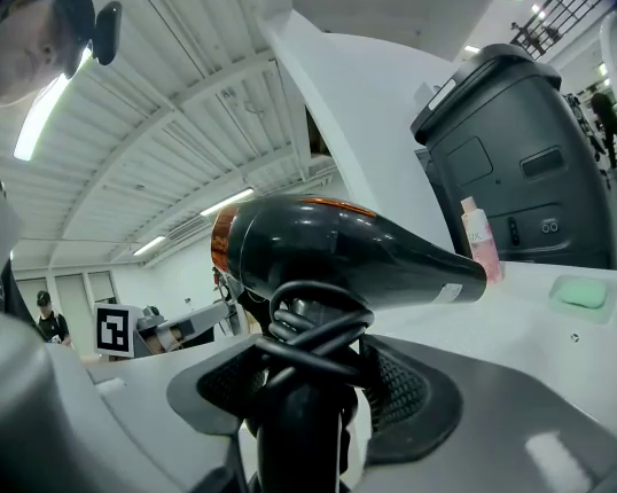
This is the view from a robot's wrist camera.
depth at the point at x=172, y=162	200 cm
the point at x=219, y=253 camera distance	11 cm
the point at x=319, y=240 vs the point at x=240, y=125 farther	the point at x=240, y=125
closest to lens, the point at x=235, y=197 or the point at x=227, y=125	the point at x=227, y=125
the point at x=150, y=239 camera depth	336 cm
